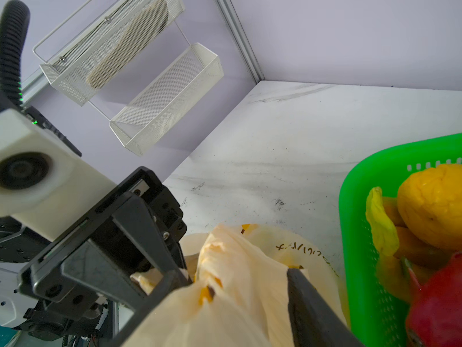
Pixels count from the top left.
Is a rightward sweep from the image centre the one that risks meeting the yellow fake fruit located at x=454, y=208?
Yes

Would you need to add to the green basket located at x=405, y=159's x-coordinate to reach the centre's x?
No

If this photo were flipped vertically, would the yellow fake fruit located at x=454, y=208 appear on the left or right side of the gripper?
Right

